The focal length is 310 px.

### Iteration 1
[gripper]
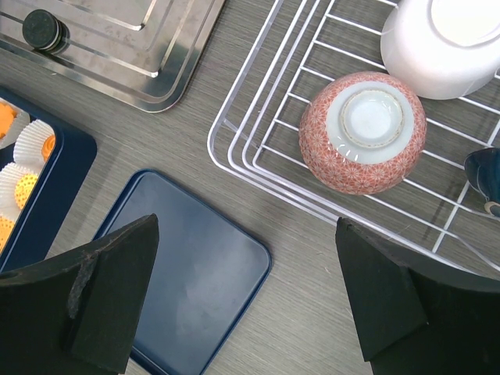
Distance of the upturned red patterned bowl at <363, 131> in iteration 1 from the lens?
0.243 m.
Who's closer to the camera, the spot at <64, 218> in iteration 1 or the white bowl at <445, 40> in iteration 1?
The white bowl at <445, 40> in iteration 1.

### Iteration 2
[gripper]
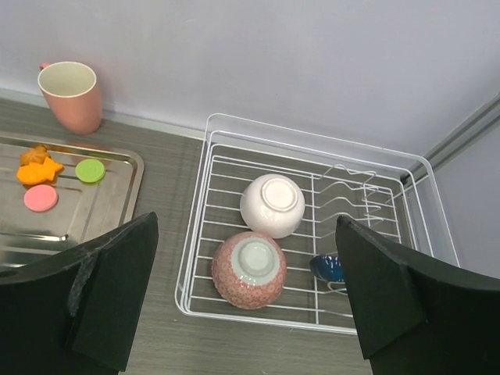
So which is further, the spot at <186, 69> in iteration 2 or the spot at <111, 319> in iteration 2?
The spot at <186, 69> in iteration 2.
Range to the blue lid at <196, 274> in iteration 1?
0.334 m.
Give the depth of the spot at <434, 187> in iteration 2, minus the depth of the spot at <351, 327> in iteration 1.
0.294 m.
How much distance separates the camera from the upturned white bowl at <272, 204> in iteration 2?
0.472 m.
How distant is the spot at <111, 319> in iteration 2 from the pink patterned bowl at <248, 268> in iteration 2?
0.322 m.
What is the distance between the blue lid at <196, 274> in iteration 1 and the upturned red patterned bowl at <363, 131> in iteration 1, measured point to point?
0.223 m.
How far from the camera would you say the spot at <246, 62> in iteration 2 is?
0.492 m.
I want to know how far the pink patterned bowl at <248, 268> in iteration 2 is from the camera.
0.415 m.
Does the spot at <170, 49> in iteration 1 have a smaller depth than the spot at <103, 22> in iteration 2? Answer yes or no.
Yes.
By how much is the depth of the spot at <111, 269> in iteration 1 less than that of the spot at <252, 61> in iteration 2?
0.390 m.
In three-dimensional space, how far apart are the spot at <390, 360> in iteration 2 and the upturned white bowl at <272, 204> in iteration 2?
0.382 m.
